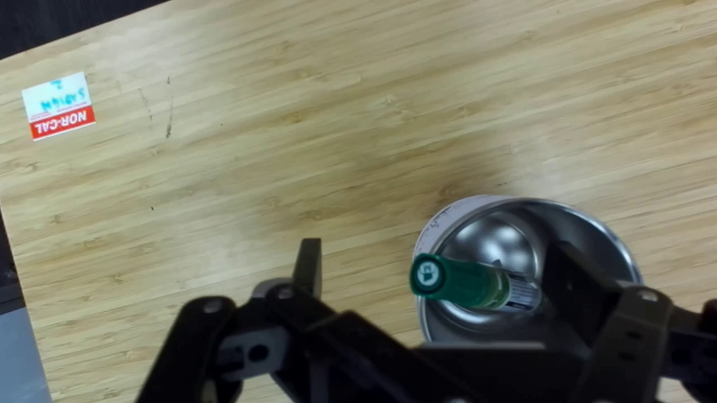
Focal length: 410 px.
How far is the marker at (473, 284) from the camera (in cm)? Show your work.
Real span ~ 1.8 cm
Edge pixels: (469, 310), (478, 262)
Span in the image = sqrt((478 - 469)**2 + (310 - 262)**2) = 49 px
Depth = focal length * real span / span in the image = 410 * 1.8 / 49 = 15.1 cm
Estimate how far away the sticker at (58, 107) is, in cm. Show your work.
Real span ~ 3.6 cm
Edge pixels: (51, 80), (65, 131)
Span in the image = sqrt((65 - 51)**2 + (131 - 80)**2) = 53 px
Depth = focal length * real span / span in the image = 410 * 3.6 / 53 = 27.8 cm
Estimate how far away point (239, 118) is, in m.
0.265
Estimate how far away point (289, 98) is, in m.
0.260
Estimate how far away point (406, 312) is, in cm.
25.6
